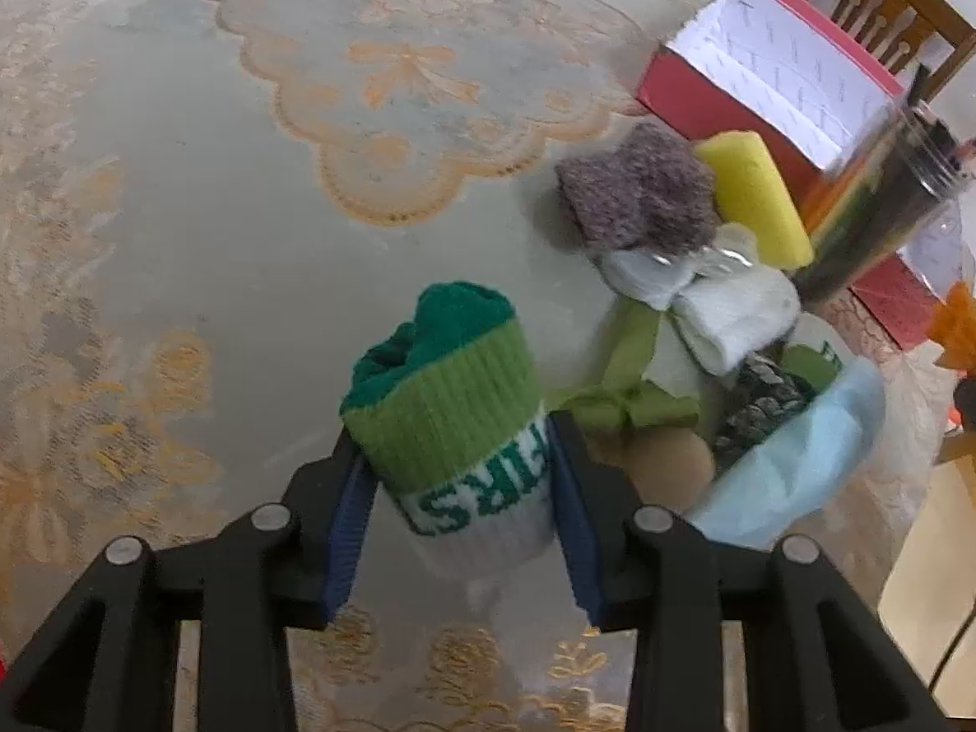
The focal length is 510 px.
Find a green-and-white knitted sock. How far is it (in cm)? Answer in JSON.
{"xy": [440, 407], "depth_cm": 9.4}
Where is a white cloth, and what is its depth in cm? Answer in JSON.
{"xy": [733, 314], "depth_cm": 21.4}
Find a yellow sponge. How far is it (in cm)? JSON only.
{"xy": [751, 196], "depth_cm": 19.6}
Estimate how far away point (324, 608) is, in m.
0.065
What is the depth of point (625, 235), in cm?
20.5
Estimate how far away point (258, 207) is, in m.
0.224
